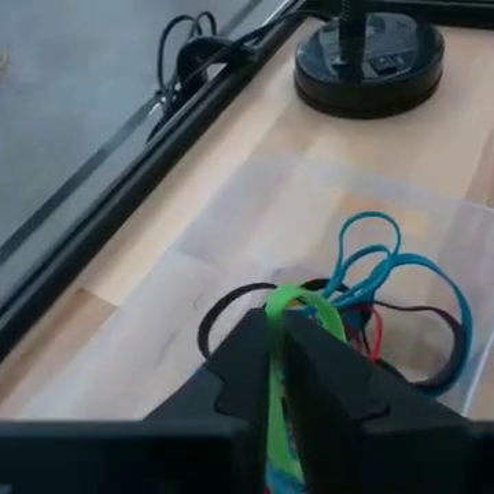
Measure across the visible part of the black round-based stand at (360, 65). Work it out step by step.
Real span ≈ 11.7 cm
Opposite edges: (297, 65), (441, 65)
Span in pixels = 441 − 297 = 144 px
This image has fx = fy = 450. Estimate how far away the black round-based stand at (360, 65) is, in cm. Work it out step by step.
Depth = focal length × real span ÷ span in pixels = 450 × 11.7 ÷ 144 = 36.6 cm
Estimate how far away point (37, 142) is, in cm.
200.7
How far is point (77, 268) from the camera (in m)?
0.311
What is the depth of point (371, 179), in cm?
32.2
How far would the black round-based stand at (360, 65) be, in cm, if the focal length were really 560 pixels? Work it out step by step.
Depth = focal length × real span ÷ span in pixels = 560 × 11.7 ÷ 144 = 45.5 cm
